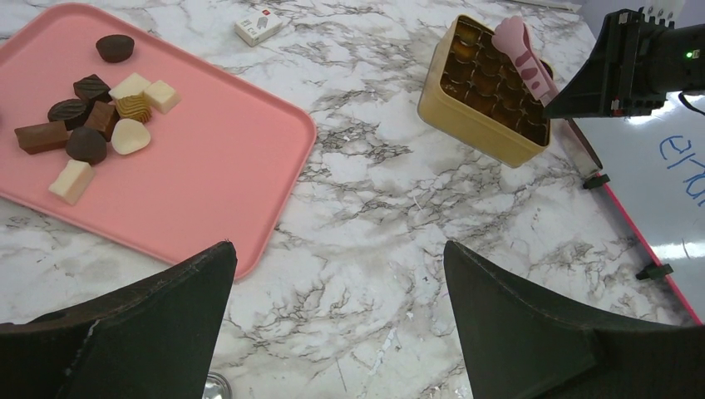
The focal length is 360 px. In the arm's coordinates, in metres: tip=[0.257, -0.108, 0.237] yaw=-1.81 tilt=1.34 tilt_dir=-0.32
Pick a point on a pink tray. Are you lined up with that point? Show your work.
Pink tray: at (197, 191)
Where the gripper would land if lowered vertically: (270, 323)
Gap right in the picture ~ -0.086 m
Gap up in the picture ~ 0.123 m
Picture right, in the arm's axes = (cos(yaw), sin(yaw)) = (cos(-1.81), sin(-1.81)) = (-0.237, -0.972)
Picture up, in the arm's axes = (-sin(yaw), cos(yaw)) = (0.972, -0.237)
Move = gap right * picture right + gap up * picture up = -0.086 * (-0.237, -0.972) + 0.123 * (0.972, -0.237) = (0.140, 0.054) m
Target = tip + move = (0.257, -0.108) + (0.140, 0.054) = (0.397, -0.054) m
Length of the move = sqrt(0.140**2 + 0.054**2) = 0.150 m
Lined up (within 0.02 m)? 0.150 >= 0.02, so no
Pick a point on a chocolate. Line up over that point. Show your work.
Chocolate: at (42, 137)
Where the gripper would land if lowered vertically: (270, 323)
Gap right in the picture ~ -0.218 m
Gap up in the picture ~ 0.147 m
Picture right, in the arm's axes = (cos(yaw), sin(yaw)) = (cos(-1.81), sin(-1.81)) = (-0.237, -0.972)
Picture up, in the arm's axes = (-sin(yaw), cos(yaw)) = (0.972, -0.237)
Move = gap right * picture right + gap up * picture up = -0.218 * (-0.237, -0.972) + 0.147 * (0.972, -0.237) = (0.195, 0.177) m
Target = tip + move = (0.257, -0.108) + (0.195, 0.177) = (0.452, 0.069) m
Length of the move = sqrt(0.195**2 + 0.177**2) = 0.263 m
Lined up before the move (within 0.02 m)? 0.263 >= 0.02, so no
